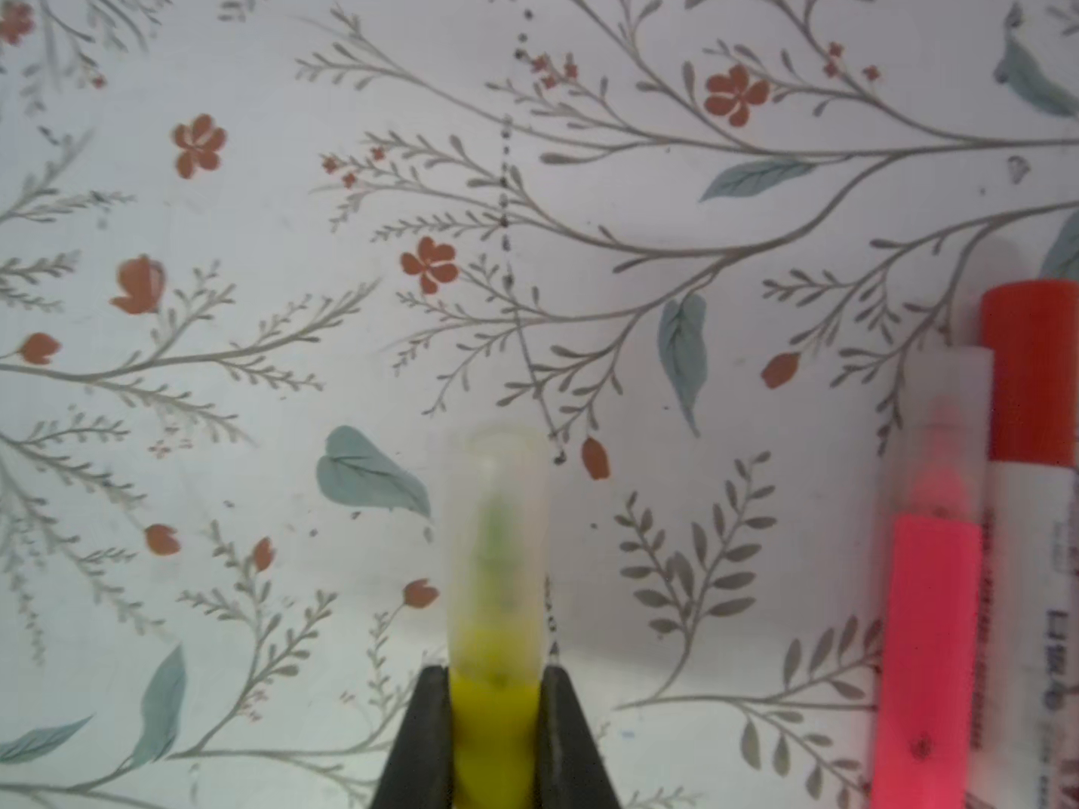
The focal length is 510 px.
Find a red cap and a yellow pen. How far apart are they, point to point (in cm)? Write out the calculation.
Red cap: at (1031, 376), depth ≈ 10.8 cm
Yellow pen: at (494, 758), depth ≈ 7.5 cm
Difference in the image plane ≈ 12.8 cm
Depth difference = 10.8 - 7.5 = 3.3 cm
Distance = √(difference in the image plane² + depth difference²) = √(12.8² + 3.3²) = 13.2 cm
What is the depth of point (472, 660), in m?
0.089
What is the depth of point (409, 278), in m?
0.134
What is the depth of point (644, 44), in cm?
13.5
